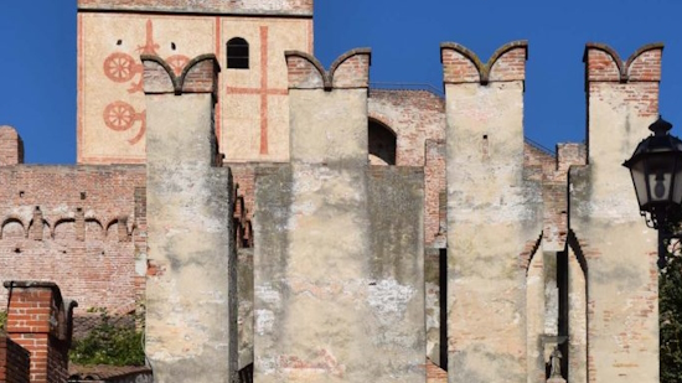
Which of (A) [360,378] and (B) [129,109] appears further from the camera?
(B) [129,109]

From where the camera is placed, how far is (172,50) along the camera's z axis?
47.6 meters

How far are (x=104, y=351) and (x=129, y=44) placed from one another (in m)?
13.6

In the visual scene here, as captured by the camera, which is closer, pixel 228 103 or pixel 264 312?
pixel 264 312

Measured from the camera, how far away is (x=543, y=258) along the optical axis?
69.0 ft

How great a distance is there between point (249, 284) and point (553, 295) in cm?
297

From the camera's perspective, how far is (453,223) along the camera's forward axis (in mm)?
20622

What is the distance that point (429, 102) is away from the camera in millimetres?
49402

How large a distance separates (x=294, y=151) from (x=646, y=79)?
344 cm

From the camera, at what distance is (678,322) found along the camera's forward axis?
34.0 m

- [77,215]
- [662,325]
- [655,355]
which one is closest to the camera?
[655,355]

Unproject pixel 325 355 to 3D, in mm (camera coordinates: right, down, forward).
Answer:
(-146, 1539, 20484)

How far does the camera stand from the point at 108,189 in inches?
1749

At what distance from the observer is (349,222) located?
2075cm

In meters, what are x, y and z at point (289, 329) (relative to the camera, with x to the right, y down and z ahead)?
(-0.49, 1.30, 20.56)

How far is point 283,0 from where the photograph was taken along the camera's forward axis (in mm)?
48069

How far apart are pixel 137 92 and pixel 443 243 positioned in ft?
86.5

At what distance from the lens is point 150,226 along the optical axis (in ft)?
68.5

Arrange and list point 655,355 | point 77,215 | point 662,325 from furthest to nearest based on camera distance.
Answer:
point 77,215, point 662,325, point 655,355

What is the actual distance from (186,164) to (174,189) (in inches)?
10.9

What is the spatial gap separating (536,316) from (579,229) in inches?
41.2

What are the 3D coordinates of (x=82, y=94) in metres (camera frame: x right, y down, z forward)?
(-5.63, -2.11, 47.45)
